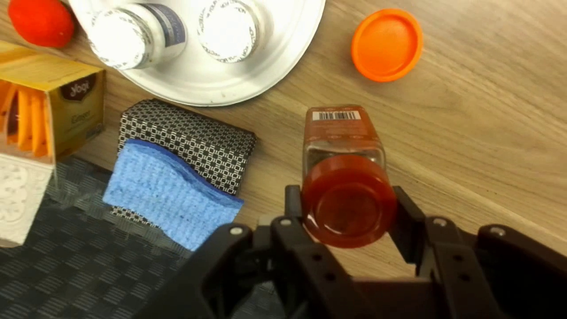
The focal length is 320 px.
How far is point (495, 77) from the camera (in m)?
0.297
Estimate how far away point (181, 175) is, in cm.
27.5
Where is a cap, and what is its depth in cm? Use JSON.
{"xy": [386, 45], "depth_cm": 24.4}
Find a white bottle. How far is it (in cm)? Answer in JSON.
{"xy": [138, 31], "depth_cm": 22.0}
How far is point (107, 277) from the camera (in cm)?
46.0
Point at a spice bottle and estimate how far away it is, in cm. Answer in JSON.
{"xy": [347, 192], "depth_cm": 14.5}
